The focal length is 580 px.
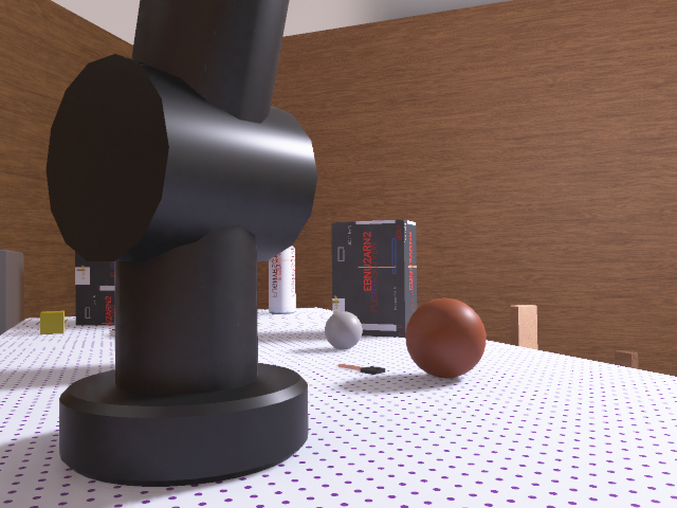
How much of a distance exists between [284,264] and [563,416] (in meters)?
0.808

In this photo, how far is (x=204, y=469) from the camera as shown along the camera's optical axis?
251mm

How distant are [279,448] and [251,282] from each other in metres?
0.084

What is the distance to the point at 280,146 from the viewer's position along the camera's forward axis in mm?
307

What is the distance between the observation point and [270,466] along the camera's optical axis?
0.273m

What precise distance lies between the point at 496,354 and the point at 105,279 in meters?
0.646

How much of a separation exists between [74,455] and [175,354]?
0.063 metres

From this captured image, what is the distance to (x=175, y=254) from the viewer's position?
0.275 m

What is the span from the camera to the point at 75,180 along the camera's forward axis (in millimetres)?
282

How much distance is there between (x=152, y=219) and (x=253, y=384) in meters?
0.102

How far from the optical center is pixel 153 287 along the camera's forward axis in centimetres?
27.6

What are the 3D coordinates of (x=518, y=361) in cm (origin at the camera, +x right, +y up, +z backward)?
(17.6, -10.5, -57.4)

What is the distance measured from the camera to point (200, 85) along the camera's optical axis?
27.3 cm

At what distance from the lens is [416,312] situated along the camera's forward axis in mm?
490

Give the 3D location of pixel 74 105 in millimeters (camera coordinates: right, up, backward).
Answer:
(-131, 74, -283)

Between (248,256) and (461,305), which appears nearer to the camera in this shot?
(248,256)

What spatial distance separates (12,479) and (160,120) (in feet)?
0.576

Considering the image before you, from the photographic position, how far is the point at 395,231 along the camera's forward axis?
76.9 cm

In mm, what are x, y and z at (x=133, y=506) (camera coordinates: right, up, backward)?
(-82, -101, -230)
